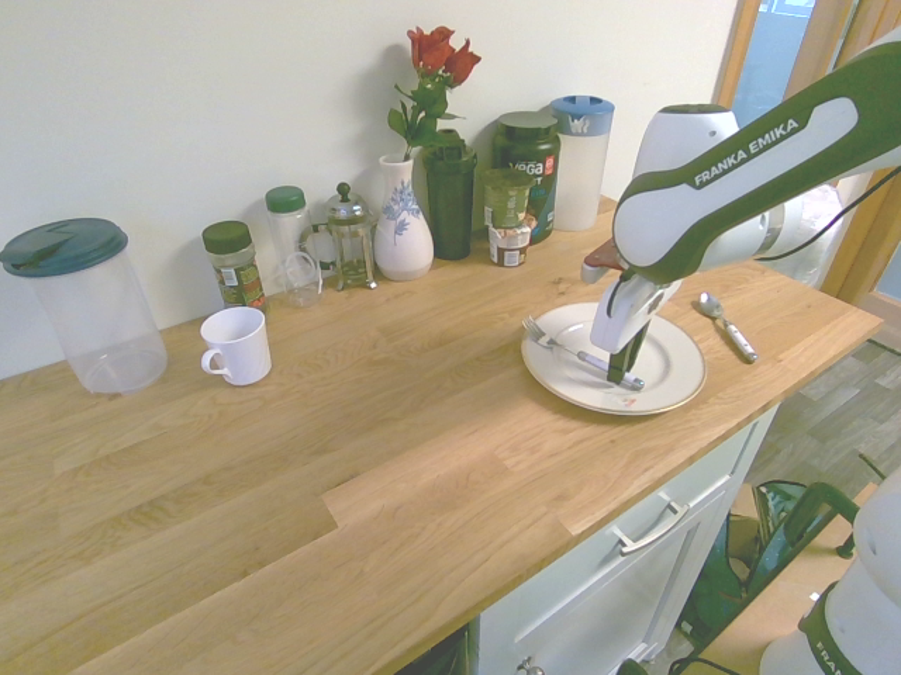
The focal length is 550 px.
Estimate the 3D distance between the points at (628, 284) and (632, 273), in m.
0.013
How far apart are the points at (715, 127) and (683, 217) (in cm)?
13.7
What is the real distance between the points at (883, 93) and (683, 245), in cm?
15.7
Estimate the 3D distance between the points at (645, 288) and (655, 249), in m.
0.149
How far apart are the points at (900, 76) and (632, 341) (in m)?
0.398
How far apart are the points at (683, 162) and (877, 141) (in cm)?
21.3
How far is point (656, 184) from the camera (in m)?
0.464
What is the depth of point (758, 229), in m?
0.478
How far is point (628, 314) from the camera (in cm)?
59.8
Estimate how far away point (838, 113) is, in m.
0.348
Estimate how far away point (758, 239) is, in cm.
48.4
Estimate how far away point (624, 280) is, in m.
0.585
